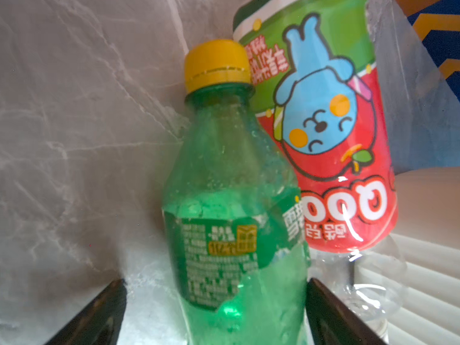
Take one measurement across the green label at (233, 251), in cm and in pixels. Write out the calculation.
Physical size ≈ 5.3 cm
Edges: (173, 263), (303, 239)
Size in pixels = √((303 − 173)² + (263 − 239)²) = 132 px
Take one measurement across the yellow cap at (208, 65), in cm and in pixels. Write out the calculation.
Physical size ≈ 2.8 cm
Edges: (184, 69), (248, 59)
Size in pixels = √((248 − 184)² + (69 − 59)²) = 65 px
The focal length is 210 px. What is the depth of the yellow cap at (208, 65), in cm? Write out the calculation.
Depth = focal length × physical size / size in pixels = 210 × 2.8 / 65 = 9.0 cm
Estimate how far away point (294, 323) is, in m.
0.08
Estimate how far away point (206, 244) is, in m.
0.07
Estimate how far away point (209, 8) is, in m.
0.12
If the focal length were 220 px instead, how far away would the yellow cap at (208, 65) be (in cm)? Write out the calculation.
Depth = focal length × physical size / size in pixels = 220 × 2.8 / 65 = 9.5 cm
